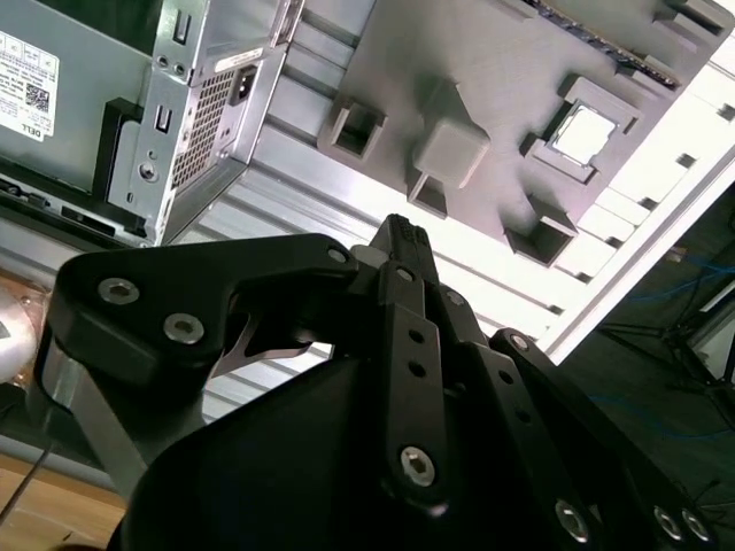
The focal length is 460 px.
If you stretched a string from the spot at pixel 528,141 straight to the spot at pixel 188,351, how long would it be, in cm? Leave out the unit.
32.3

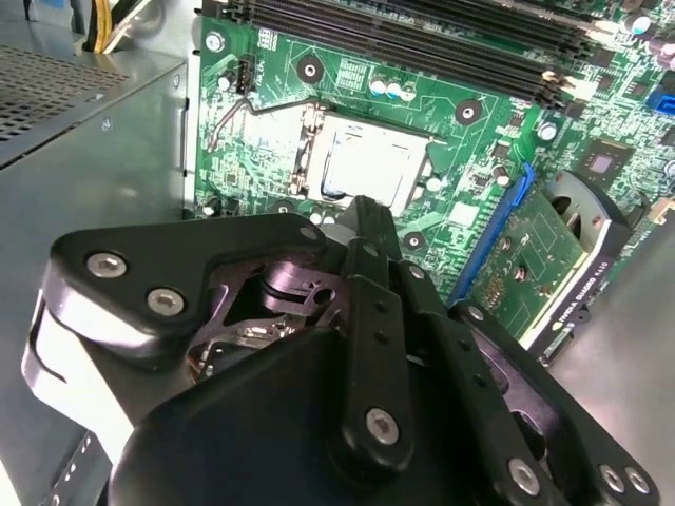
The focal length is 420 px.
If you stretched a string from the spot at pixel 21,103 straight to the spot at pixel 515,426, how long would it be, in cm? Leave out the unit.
15.9

